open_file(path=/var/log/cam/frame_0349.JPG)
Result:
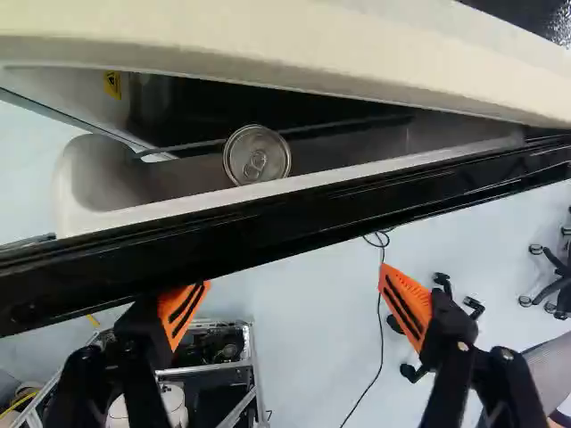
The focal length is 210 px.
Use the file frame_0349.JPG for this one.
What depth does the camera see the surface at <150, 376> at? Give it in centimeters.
9.2 cm

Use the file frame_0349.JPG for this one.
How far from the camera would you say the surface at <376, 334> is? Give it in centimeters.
118.9 cm

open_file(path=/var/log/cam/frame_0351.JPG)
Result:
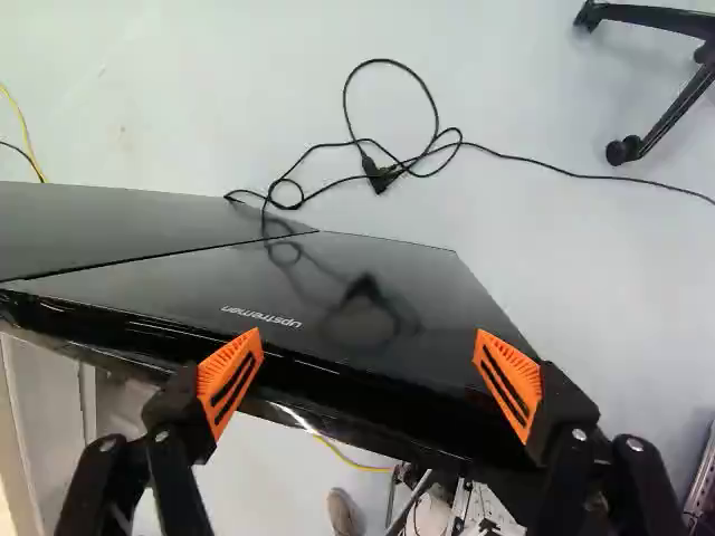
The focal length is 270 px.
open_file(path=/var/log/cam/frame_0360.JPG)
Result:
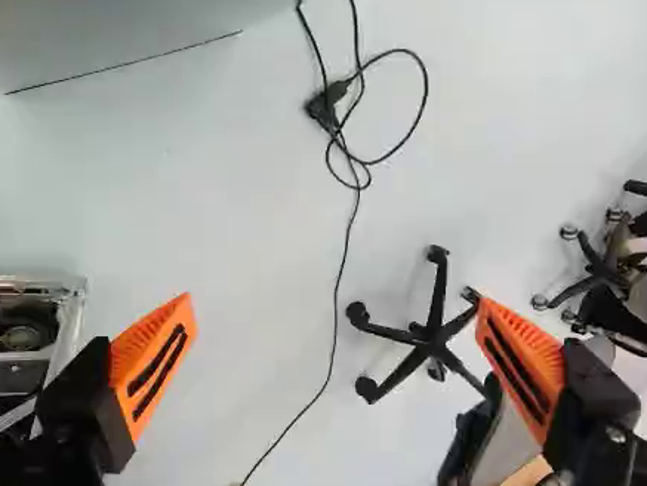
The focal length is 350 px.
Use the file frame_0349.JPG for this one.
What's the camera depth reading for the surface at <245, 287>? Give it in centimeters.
94.1 cm

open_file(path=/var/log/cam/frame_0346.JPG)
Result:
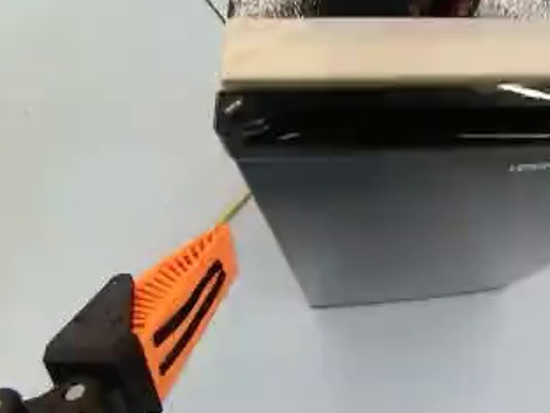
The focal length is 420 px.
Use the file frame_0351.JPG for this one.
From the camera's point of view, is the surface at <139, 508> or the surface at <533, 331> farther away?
the surface at <139, 508>

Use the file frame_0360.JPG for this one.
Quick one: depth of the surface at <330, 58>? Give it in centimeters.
87.7 cm

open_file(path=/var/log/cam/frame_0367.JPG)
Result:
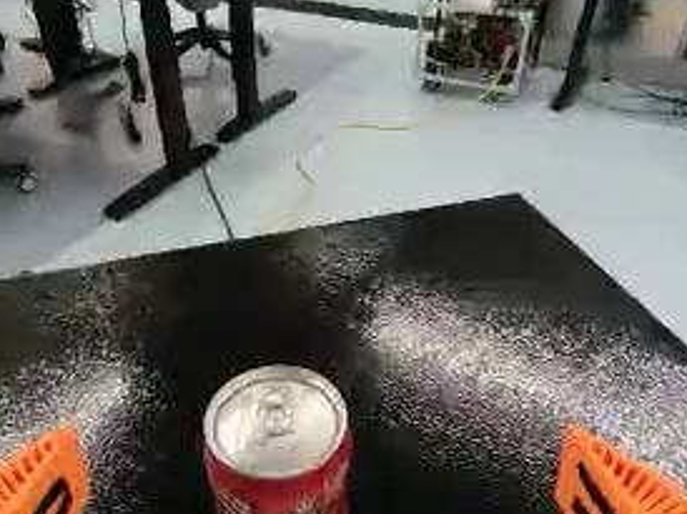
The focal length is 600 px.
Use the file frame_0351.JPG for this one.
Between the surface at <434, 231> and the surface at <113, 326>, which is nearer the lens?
the surface at <113, 326>

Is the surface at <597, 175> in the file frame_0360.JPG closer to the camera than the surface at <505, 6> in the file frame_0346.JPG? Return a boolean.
false

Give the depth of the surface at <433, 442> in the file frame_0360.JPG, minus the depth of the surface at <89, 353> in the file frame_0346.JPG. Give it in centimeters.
173.5 cm

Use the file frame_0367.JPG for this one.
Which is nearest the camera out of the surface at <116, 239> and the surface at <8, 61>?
the surface at <116, 239>

